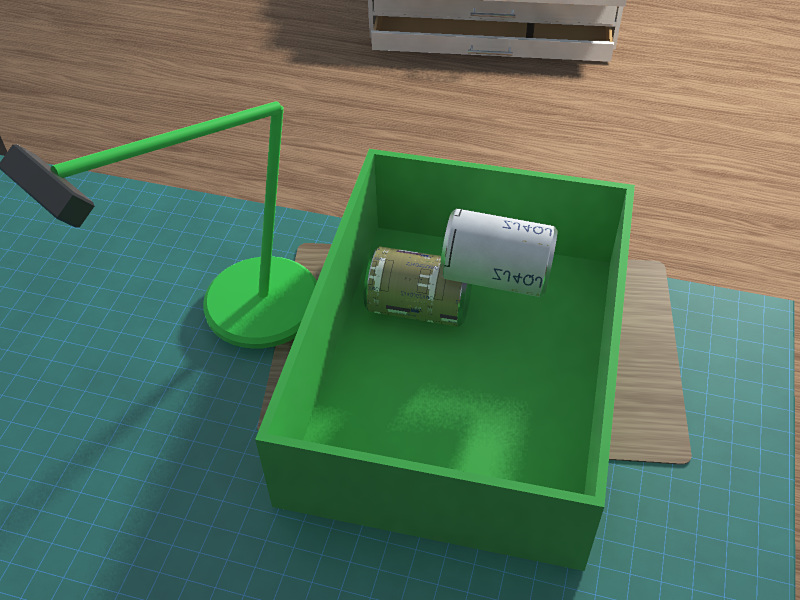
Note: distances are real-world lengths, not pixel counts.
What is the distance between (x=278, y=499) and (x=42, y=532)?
0.748ft

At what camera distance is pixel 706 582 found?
0.830m

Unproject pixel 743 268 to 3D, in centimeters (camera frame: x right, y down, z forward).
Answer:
(84.8, -7.8, 226.0)

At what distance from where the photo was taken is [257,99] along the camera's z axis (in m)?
2.746

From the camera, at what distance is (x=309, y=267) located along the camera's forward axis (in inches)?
43.04

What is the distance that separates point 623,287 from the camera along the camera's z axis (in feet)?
2.964

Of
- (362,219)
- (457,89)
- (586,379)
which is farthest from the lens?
(457,89)

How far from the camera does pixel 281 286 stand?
41.32 inches

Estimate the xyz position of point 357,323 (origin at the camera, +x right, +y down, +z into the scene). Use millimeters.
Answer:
(-48, 26, 1031)

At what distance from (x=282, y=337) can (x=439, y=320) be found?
6.82 inches

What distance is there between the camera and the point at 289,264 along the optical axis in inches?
42.22

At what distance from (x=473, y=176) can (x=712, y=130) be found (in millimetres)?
1807

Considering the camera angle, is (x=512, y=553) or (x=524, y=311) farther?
(x=524, y=311)

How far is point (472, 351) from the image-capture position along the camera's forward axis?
3.287 feet

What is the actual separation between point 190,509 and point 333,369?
0.210 m

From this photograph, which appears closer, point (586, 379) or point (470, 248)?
point (470, 248)

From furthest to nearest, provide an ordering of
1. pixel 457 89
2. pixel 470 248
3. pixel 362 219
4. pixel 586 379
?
pixel 457 89
pixel 362 219
pixel 586 379
pixel 470 248

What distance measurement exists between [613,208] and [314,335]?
37.0 centimetres

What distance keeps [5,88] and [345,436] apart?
91.91 inches

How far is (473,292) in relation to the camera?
105.9 cm

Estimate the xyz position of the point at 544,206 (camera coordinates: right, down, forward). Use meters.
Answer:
(0.165, -0.107, 1.044)

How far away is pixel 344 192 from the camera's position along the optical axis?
246.8 cm

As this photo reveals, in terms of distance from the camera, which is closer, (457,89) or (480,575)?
(480,575)
